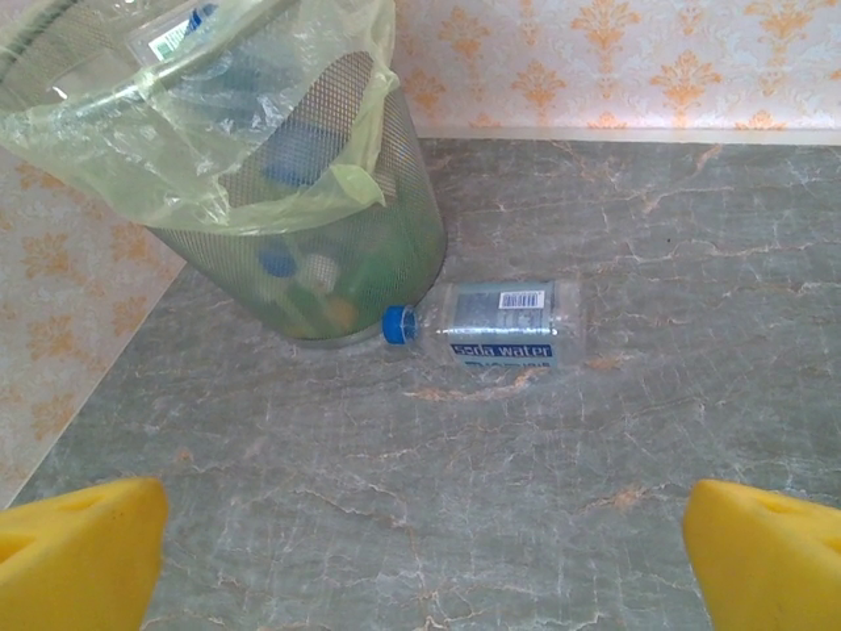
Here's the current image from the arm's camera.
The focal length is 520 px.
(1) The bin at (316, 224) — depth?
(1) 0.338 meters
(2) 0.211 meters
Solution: (1) 0.338 meters
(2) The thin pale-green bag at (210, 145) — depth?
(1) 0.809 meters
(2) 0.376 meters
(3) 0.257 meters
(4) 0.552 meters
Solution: (3) 0.257 meters
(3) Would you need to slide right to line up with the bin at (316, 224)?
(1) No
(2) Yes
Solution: (1) No
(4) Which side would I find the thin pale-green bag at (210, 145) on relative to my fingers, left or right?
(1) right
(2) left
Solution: (2) left
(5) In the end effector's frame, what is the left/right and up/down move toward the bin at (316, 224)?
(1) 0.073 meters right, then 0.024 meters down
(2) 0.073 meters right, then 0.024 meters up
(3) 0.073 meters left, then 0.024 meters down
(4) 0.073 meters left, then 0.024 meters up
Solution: (3) 0.073 meters left, then 0.024 meters down
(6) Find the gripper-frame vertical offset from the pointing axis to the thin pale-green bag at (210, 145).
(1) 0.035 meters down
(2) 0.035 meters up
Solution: (2) 0.035 meters up
